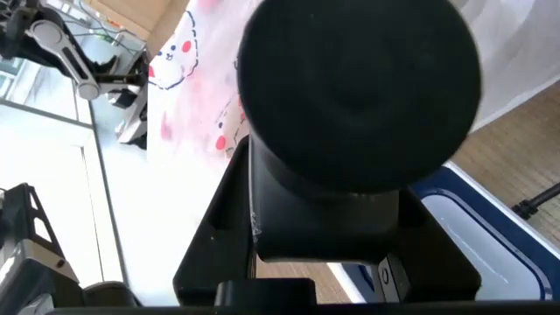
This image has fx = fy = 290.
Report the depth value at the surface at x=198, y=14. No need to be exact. 27 cm
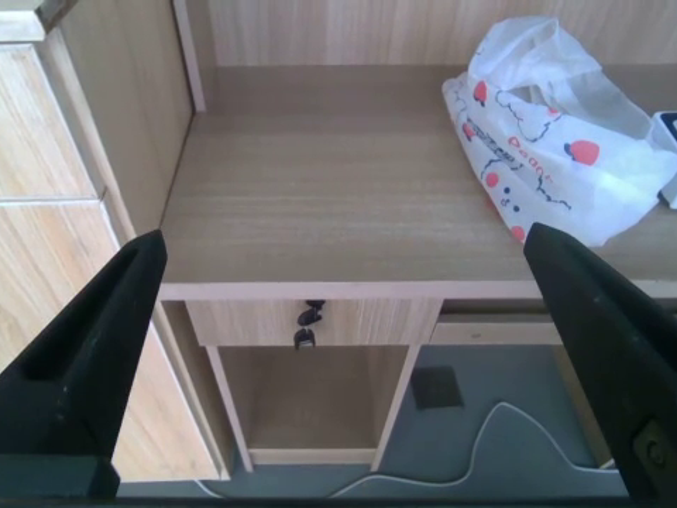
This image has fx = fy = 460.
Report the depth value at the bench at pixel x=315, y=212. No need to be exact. 51 cm
